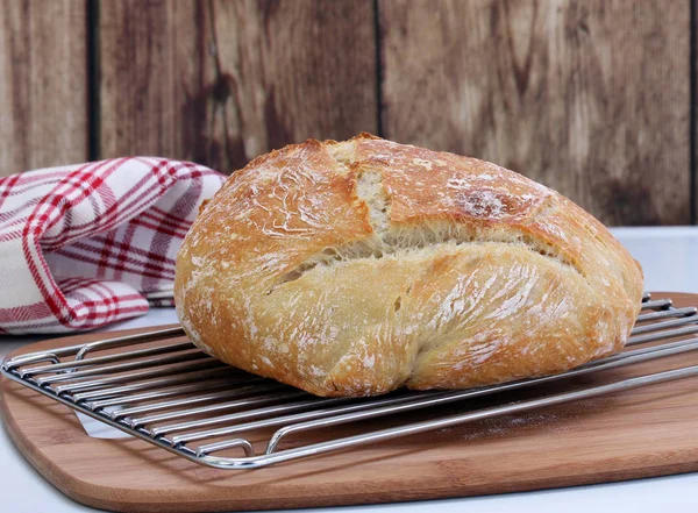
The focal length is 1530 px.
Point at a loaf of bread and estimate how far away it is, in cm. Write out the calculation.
Location: (398, 273)
Endpoints: (178, 259), (639, 287)
Apparent size = sqrt((639 - 178)^2 + (287 - 259)^2) = 462 px
Physical size: about 22.0 cm
Distance = focal length * physical size / apparent size = 1530 * 22.0 / 462 = 72.9 cm
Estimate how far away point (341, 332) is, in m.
0.71
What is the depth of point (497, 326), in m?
0.71
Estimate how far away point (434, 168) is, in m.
0.77
